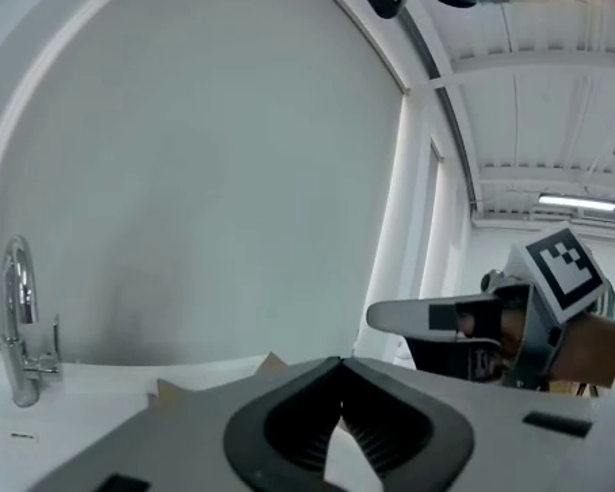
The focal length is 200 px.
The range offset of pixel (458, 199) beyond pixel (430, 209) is 428 mm.
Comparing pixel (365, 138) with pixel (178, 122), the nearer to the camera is pixel (178, 122).
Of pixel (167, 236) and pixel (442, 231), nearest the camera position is pixel (167, 236).
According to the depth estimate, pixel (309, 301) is 884 mm from the camera.
